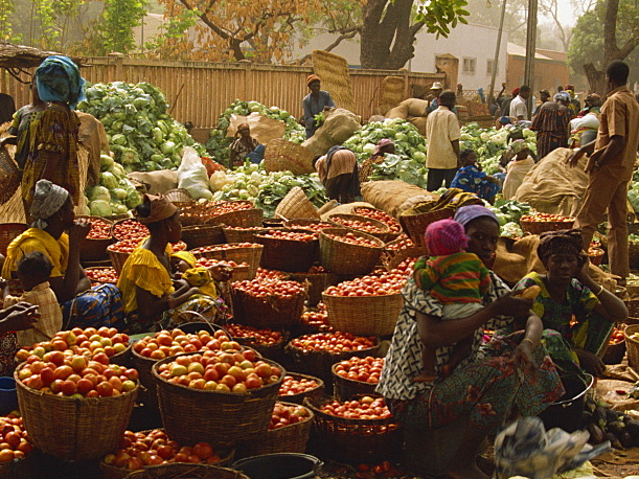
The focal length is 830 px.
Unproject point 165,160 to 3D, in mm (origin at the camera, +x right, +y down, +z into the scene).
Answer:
(-2338, -1199, 12720)

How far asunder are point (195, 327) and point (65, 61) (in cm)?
277

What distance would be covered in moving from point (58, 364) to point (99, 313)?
1.49m

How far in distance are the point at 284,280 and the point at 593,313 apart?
2.47 metres

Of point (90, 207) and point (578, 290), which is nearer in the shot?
point (578, 290)

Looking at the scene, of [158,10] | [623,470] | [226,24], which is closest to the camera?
[623,470]

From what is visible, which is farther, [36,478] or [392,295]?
[392,295]

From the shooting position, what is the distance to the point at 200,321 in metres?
5.28

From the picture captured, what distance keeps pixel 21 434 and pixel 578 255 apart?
304cm

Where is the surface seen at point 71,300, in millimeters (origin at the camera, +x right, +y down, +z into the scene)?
(-1573, 389, 5282)

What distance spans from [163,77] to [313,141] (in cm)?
384

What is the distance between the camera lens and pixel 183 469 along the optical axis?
3.42 m

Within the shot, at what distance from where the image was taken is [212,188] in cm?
1166

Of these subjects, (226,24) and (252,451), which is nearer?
(252,451)

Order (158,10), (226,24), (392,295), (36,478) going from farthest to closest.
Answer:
(158,10) > (226,24) > (392,295) > (36,478)

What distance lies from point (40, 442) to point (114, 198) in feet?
22.9

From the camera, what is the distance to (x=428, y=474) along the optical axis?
4.34m

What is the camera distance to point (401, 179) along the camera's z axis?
12095 mm

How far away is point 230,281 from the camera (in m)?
6.09

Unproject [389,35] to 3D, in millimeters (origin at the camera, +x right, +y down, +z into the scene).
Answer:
(2071, -6028, 24721)

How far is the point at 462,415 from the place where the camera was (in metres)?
4.19

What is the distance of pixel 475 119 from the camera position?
23191 mm

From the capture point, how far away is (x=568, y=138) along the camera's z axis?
13.3m
